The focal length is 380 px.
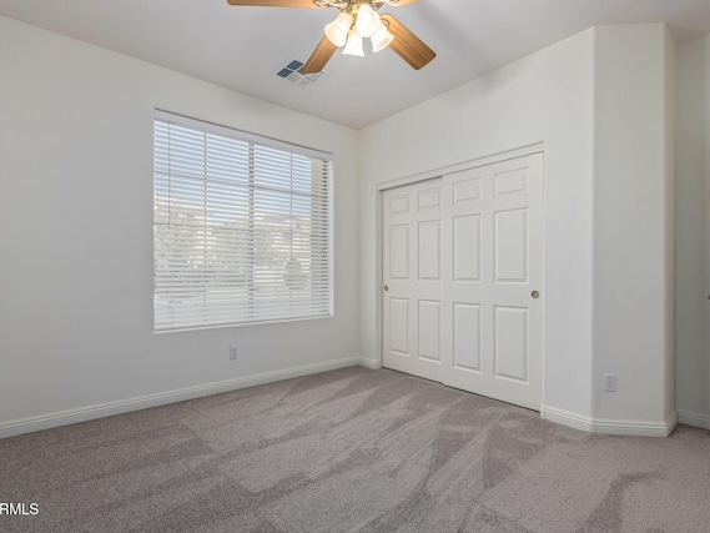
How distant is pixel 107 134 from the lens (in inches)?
113

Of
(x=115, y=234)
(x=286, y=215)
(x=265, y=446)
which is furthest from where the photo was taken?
(x=286, y=215)

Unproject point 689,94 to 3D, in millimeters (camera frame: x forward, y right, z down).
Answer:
(2788, 2428, -1251)

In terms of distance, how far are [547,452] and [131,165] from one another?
3.59m

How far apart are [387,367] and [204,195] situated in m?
2.66

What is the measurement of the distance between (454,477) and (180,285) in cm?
256

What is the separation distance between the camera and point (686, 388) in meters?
2.79

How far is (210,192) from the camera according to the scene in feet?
11.2

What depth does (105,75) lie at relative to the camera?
9.41 ft

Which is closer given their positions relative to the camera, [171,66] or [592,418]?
[592,418]

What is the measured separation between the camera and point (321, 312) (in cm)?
427

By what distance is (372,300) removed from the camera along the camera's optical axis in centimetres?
439

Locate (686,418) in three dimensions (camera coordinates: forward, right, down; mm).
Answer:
(2766, 2391, 1098)

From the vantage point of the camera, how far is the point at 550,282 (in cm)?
289

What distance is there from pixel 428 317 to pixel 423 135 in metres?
1.85

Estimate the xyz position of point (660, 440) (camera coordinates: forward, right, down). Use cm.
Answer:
(253, 201, 114)

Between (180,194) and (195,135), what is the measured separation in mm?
559

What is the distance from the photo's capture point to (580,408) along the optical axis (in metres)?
2.71

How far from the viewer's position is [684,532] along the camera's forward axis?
5.37ft

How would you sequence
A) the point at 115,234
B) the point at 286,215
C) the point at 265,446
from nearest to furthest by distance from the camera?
the point at 265,446
the point at 115,234
the point at 286,215

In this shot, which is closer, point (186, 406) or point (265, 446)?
point (265, 446)

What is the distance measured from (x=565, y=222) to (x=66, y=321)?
370 centimetres
